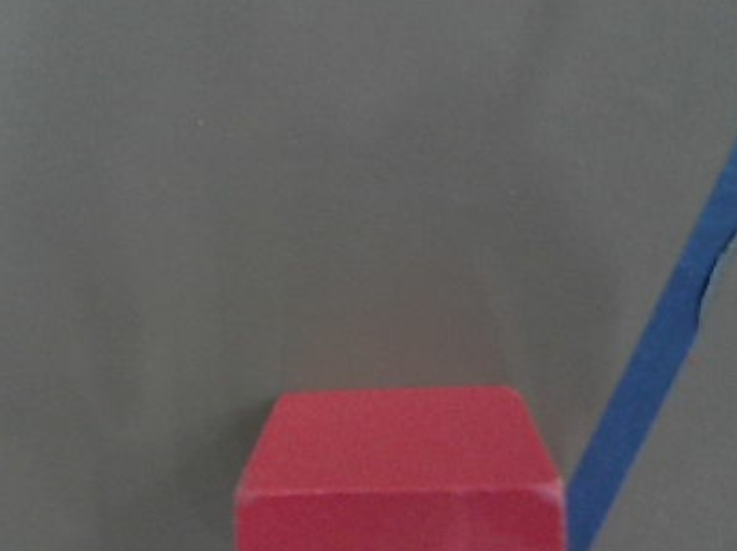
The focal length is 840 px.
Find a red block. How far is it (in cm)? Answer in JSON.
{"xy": [401, 510], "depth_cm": 12.5}
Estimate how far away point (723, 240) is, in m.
0.170
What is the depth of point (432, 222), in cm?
17.4
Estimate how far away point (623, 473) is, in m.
0.177
